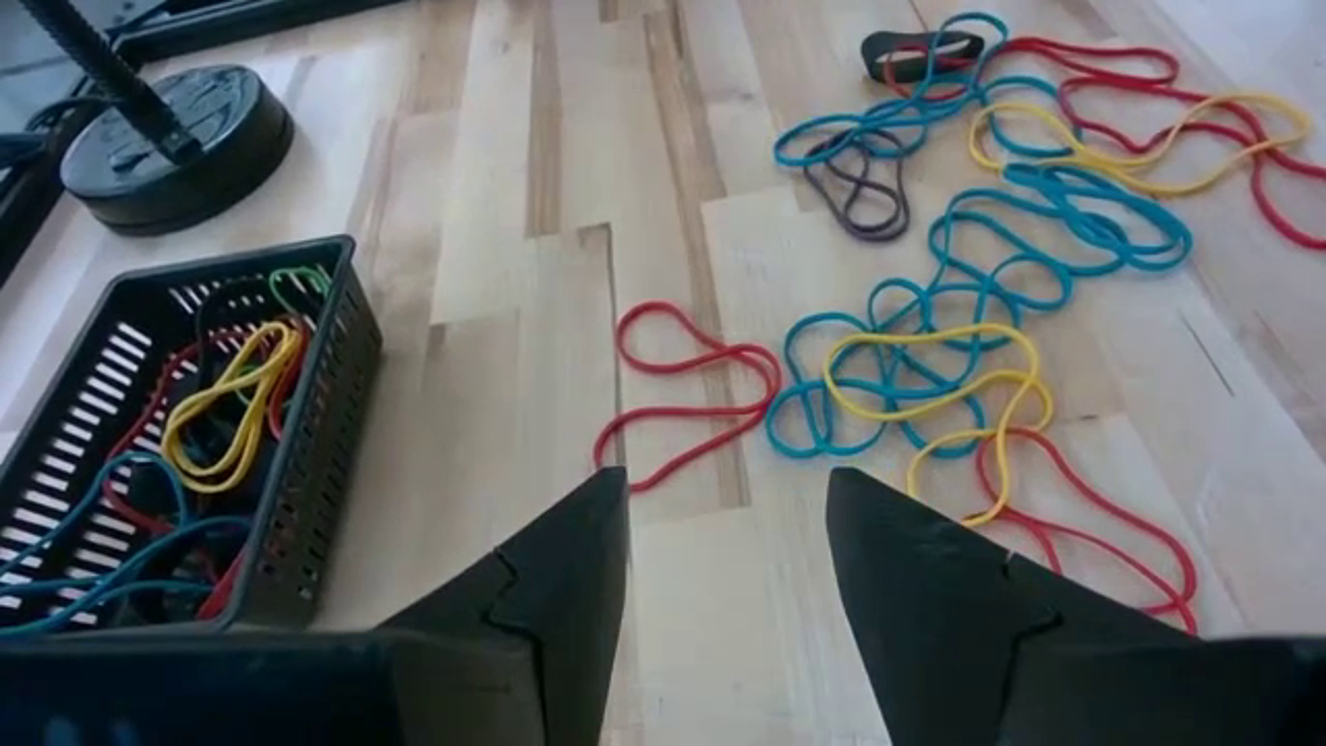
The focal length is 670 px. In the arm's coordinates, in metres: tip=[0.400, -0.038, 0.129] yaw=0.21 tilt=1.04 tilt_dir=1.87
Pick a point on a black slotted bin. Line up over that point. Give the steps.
Black slotted bin: pixel (139, 324)
Where the gripper would land: (767, 688)
Offset right in the image: about -0.249 m
Offset up in the image: about 0.142 m
Image right, in the arm's axes = (cos(yaw), sin(yaw)) = (cos(0.21), sin(0.21)) = (0.978, 0.208)
Image up, in the arm's axes = (-sin(yaw), cos(yaw)) = (-0.208, 0.978)
Move = offset right * image right + offset up * image up = -0.249 * (0.978, 0.208) + 0.142 * (-0.208, 0.978) = (-0.273, 0.087) m
Target = tip + move = (0.400, -0.038) + (-0.273, 0.087) = (0.127, 0.049) m
Distance to move = sqrt((-0.273)^2 + 0.087^2) = 0.287 m
Lined up already (within 0.02 m)? 0.287 >= 0.02, so no
